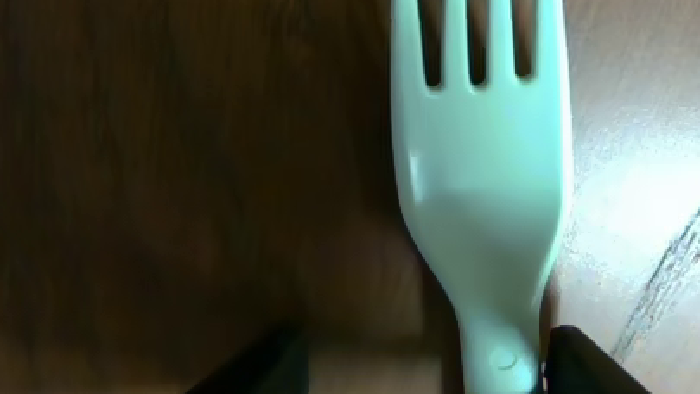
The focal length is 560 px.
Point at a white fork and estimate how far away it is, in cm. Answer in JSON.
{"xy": [479, 165], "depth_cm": 7.9}
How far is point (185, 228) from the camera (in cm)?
8.7
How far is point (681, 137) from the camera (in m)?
0.086
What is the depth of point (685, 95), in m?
0.084
